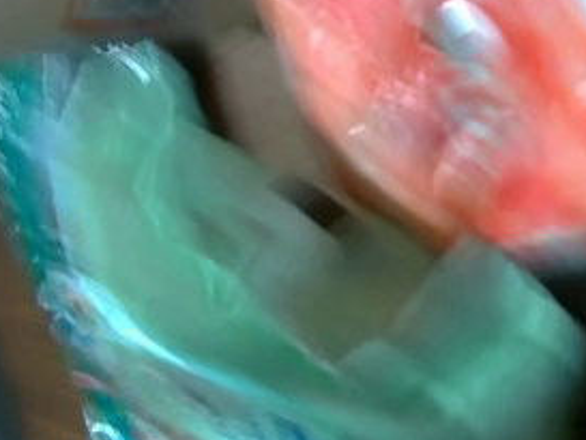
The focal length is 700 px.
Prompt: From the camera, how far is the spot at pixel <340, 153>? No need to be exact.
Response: about 4 inches

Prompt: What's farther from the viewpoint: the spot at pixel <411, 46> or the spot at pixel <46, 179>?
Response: the spot at pixel <46, 179>

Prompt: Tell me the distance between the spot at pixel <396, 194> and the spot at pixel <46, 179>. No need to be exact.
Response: about 6 inches

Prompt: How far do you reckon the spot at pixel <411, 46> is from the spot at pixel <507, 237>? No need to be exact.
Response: about 1 inch

